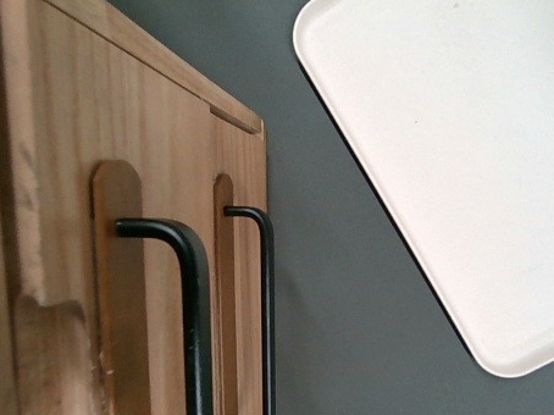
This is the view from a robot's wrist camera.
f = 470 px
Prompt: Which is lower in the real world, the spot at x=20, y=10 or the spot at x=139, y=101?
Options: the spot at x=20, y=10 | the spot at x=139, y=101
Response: the spot at x=139, y=101

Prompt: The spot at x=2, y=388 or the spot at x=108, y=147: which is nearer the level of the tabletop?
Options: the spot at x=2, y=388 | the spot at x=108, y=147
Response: the spot at x=108, y=147

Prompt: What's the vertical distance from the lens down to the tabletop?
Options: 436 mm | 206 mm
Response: 436 mm

